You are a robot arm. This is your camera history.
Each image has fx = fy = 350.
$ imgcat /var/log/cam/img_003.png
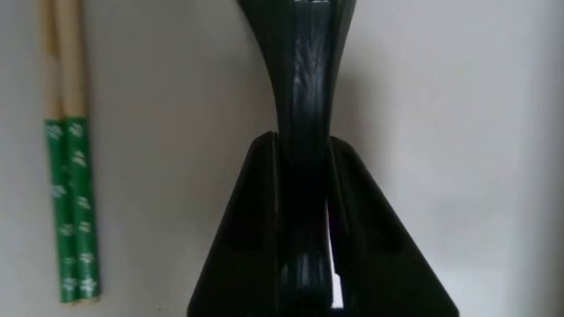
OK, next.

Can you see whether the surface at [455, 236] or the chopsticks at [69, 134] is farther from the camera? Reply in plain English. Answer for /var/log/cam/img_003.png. The surface at [455, 236] is deeper.
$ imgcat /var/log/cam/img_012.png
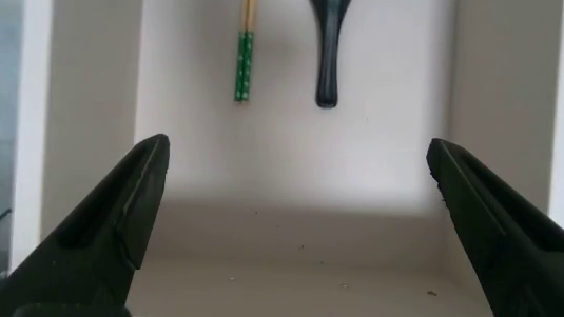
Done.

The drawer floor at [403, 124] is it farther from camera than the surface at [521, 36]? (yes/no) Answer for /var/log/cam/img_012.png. yes
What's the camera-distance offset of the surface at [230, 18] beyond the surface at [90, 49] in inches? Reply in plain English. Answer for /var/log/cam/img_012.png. 3.4 in behind.
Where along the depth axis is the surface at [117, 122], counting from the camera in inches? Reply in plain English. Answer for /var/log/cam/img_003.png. The depth is 5.3 in.
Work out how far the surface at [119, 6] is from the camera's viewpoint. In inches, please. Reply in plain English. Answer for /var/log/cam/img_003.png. The camera is 5.0 in from the surface at [119, 6].
